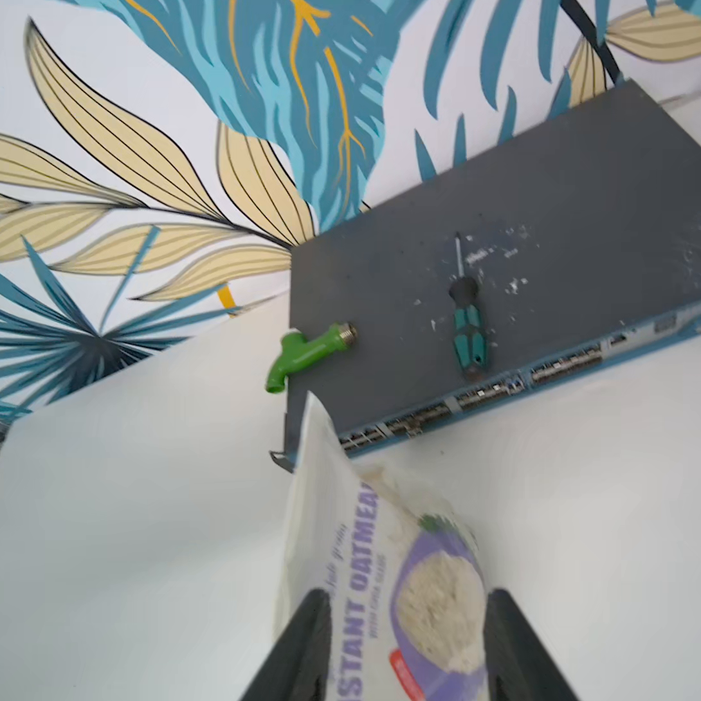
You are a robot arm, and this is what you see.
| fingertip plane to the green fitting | 13.1 inches. |
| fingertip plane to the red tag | 2.0 inches. |
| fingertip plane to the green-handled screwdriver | 12.4 inches. |
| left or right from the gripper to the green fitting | Left. |
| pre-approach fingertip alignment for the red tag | Right 0.1 inches, then down 4.9 inches. |
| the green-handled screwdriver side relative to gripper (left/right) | Right. |
